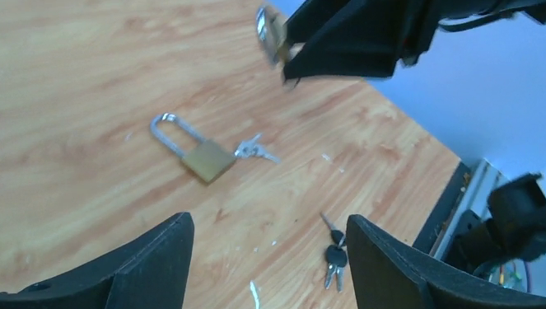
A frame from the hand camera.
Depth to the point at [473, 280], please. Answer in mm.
The camera is 77 millimeters from the point at [473, 280].

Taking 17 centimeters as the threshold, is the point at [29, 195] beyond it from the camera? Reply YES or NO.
YES

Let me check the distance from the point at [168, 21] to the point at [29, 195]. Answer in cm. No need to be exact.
They're about 41 centimeters apart.

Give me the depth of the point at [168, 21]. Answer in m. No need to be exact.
0.63 meters or so.

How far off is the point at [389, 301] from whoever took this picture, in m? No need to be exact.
It's about 0.09 meters away.

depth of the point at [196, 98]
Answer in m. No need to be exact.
Close to 0.53 meters.

